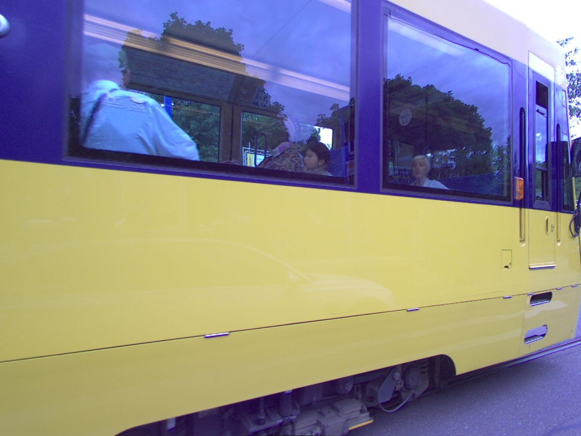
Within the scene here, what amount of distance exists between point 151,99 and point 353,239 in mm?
1308

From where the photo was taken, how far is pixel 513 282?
300 cm

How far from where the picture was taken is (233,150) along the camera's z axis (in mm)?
4471

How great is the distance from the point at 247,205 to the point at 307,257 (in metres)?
0.44

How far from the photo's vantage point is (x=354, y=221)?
7.11 feet

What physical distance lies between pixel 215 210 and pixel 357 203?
879 millimetres

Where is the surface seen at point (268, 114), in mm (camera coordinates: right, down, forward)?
(-160, -710, 2575)

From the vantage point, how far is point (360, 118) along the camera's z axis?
2.18 metres

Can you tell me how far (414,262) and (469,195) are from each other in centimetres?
128

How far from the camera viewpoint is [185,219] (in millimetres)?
1568

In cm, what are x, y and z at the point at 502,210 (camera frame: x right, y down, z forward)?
(177, -6, 294)

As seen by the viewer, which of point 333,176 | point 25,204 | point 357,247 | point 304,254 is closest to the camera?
point 25,204

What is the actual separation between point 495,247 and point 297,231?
1884 mm

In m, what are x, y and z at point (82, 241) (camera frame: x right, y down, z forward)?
(-0.84, 0.09, 1.46)

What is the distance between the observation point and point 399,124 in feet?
7.27

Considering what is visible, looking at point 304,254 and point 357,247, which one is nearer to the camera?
point 304,254

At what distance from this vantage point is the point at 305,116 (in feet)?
6.42

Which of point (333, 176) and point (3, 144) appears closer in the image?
point (3, 144)

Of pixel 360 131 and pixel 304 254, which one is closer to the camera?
pixel 304 254

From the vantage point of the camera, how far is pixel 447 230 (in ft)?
8.43

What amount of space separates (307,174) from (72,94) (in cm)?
125

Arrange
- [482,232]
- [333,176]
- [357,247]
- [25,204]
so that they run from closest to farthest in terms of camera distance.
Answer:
[25,204]
[357,247]
[333,176]
[482,232]

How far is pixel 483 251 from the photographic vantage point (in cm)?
279
